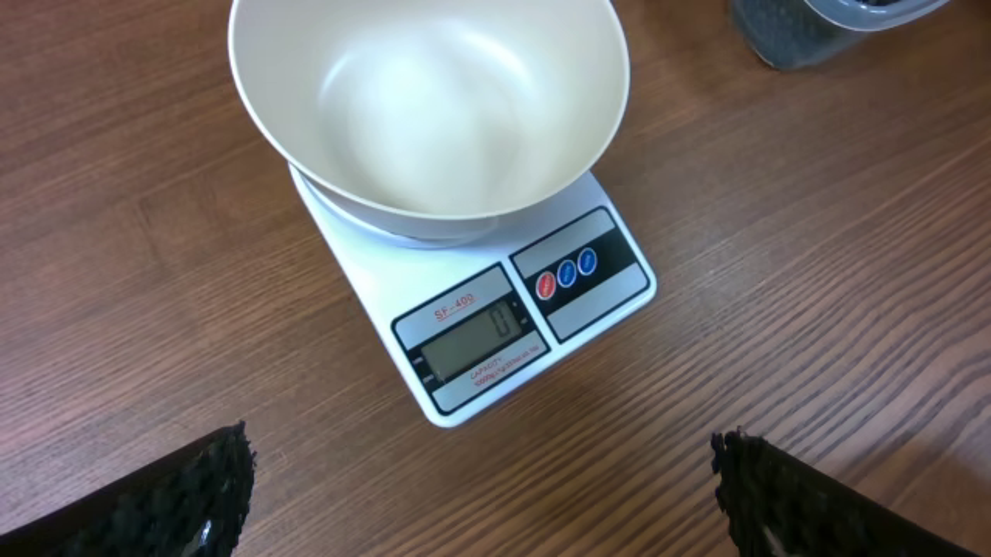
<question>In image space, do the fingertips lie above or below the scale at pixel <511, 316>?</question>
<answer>below</answer>
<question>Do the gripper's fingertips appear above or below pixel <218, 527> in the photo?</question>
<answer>above</answer>
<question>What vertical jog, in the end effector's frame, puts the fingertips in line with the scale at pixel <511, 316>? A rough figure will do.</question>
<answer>down 6 cm</answer>
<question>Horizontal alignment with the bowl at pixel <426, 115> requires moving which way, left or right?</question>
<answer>left</answer>
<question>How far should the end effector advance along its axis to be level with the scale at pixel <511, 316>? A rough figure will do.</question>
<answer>16 cm</answer>
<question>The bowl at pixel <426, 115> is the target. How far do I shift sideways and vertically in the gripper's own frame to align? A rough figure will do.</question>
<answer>left 4 cm / up 3 cm</answer>
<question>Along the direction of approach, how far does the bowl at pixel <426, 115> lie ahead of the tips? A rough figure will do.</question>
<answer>21 cm</answer>
